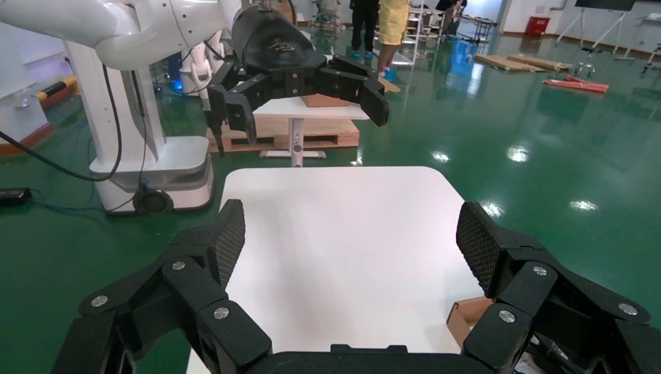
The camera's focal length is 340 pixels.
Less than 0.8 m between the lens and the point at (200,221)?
no
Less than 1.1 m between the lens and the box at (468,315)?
yes
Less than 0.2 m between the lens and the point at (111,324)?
yes
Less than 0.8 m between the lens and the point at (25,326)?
no
